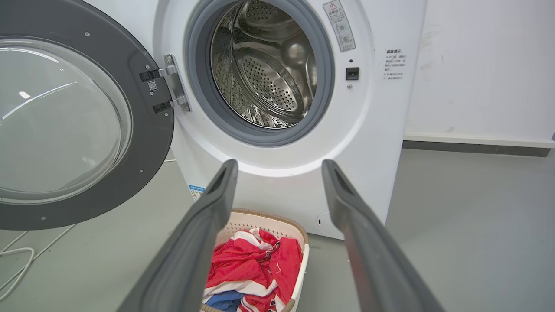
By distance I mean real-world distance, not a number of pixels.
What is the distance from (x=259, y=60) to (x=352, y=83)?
1.672 ft

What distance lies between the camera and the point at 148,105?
1.579ft

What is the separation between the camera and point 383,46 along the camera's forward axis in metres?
0.327

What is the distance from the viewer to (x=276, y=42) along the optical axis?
2.461 feet

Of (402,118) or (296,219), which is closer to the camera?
(402,118)

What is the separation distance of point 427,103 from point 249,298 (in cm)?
94.6

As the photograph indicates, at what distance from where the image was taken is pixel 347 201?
8.0 centimetres

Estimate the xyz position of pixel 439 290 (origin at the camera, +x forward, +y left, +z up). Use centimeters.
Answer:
(48.0, -38.7, -32.3)

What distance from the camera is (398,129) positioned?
38.5 centimetres

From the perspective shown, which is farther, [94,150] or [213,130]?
[213,130]

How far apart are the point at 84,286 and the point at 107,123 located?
53.9 cm

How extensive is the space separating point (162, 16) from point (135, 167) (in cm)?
34.6

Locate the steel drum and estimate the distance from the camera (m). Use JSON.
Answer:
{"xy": [269, 65], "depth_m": 0.801}

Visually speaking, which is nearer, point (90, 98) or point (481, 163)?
point (90, 98)

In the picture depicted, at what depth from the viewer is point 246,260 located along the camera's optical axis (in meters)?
0.519

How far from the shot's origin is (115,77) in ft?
1.400

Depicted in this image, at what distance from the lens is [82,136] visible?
42.1 cm

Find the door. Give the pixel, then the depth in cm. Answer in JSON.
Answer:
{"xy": [148, 129], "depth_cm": 49.9}

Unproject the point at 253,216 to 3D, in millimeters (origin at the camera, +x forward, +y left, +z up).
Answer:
(574, 59, -169)
